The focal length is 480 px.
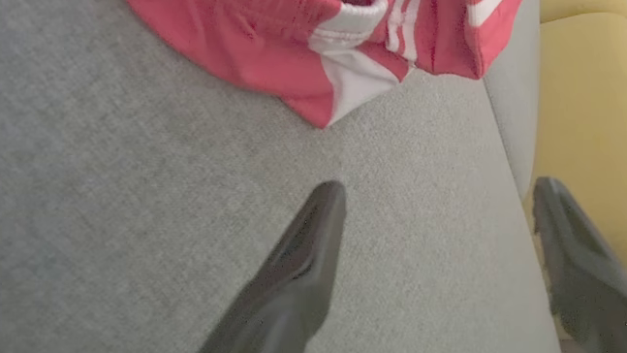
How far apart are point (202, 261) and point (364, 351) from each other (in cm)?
10.1

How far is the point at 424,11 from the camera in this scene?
179 millimetres

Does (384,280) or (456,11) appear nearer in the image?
(456,11)

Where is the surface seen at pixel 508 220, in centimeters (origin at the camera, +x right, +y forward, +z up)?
(18.8, 43.8, -4.4)

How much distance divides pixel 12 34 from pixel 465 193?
283 millimetres

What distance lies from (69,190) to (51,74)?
3.0cm

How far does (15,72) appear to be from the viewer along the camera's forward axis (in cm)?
13.2

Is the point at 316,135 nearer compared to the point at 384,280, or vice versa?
the point at 316,135

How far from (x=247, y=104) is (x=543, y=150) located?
0.957 metres

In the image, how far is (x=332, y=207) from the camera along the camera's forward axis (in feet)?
0.325

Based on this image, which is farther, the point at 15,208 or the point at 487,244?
the point at 487,244

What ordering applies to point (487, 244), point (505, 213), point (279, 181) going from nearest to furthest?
point (279, 181)
point (487, 244)
point (505, 213)

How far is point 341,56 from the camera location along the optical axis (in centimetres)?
18.3

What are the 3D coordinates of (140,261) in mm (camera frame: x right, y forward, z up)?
(-49, 156, -24)

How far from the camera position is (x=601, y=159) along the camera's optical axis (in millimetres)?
884

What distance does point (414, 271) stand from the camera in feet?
0.876

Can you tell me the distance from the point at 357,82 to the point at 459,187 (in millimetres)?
169

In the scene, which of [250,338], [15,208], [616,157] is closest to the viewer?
[250,338]

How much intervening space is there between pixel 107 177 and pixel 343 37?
3.21 inches

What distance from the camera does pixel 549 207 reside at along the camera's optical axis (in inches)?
3.44

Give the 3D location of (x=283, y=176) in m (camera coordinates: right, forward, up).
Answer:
(-0.011, 0.194, 0.000)

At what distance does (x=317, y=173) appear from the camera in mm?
208

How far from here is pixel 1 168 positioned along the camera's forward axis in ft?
0.434
